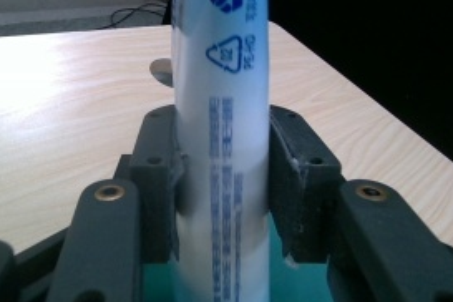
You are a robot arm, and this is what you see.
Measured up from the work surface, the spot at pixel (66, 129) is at 0.0 inches.
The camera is 7.9 inches above the work surface.
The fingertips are 5.1 inches off the work surface.
